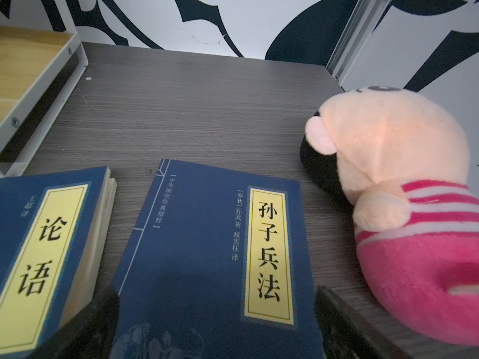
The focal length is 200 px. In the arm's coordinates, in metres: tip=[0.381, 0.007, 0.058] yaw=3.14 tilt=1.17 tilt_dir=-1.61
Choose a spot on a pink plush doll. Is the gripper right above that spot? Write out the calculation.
Pink plush doll: at (437, 244)
Going straight down, the gripper lands at: (211, 311)
Offset right in the image ≈ 0.121 m
Offset up in the image ≈ 0.024 m
Image right, in the arm's axes = (cos(yaw), sin(yaw)) = (cos(3.14), sin(3.14)) = (-1.000, 0.002)
Image up, in the arm's axes = (-sin(yaw), cos(yaw)) = (-0.002, -1.000)
Move = offset right * image right + offset up * image up = 0.121 * (-1.000, 0.002) + 0.024 * (-0.002, -1.000) = (-0.121, -0.024) m
New position = tip + move = (0.381, 0.007) + (-0.121, -0.024) = (0.260, -0.017) m
Length of the move = sqrt((-0.121)^2 + (-0.024)^2) = 0.123 m
Lined up (within 0.02 m)? 0.123 >= 0.02, so no
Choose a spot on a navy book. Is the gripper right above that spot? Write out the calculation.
Navy book: at (213, 278)
Going straight down, the gripper lands at: (211, 311)
Offset right in the image ≈ 0.001 m
Offset up in the image ≈ 0.018 m
Image right, in the arm's axes = (cos(yaw), sin(yaw)) = (cos(3.14), sin(3.14)) = (-1.000, 0.002)
Image up, in the arm's axes = (-sin(yaw), cos(yaw)) = (-0.002, -1.000)
Move = offset right * image right + offset up * image up = 0.001 * (-1.000, 0.002) + 0.018 * (-0.002, -1.000) = (-0.001, -0.018) m
New position = tip + move = (0.381, 0.007) + (-0.001, -0.018) = (0.380, -0.011) m
Length of the move = sqrt((-0.001)^2 + (-0.018)^2) = 0.018 m
Lined up (within 0.02 m)? 0.018 < 0.02, so yes
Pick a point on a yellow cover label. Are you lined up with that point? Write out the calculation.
Yellow cover label: at (12, 332)
Going straight down, the gripper lands at: (211, 311)
Offset right in the image ≈ -0.099 m
Offset up in the image ≈ -0.010 m
Image right, in the arm's axes = (cos(yaw), sin(yaw)) = (cos(3.14), sin(3.14)) = (-1.000, 0.002)
Image up, in the arm's axes = (-sin(yaw), cos(yaw)) = (-0.002, -1.000)
Move = offset right * image right + offset up * image up = -0.099 * (-1.000, 0.002) + (-0.010) * (-0.002, -1.000) = (0.099, 0.010) m
New position = tip + move = (0.381, 0.007) + (0.099, 0.010) = (0.480, 0.017) m
Length of the move = sqrt(0.099^2 + 0.010^2) = 0.100 m
Lined up (within 0.02 m)? 0.100 >= 0.02, so no
